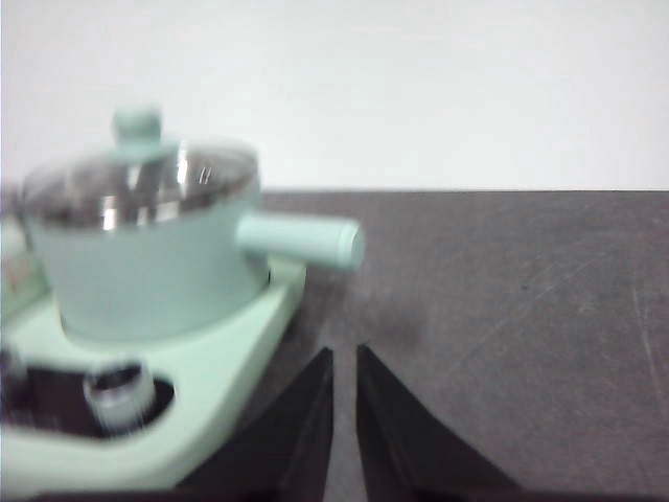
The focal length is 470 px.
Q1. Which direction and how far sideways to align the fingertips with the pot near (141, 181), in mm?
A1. left by 140 millimetres

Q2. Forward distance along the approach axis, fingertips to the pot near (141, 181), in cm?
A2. 21.8 centimetres

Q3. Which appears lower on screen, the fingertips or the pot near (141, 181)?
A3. the fingertips

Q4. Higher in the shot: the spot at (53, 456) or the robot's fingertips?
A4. the robot's fingertips

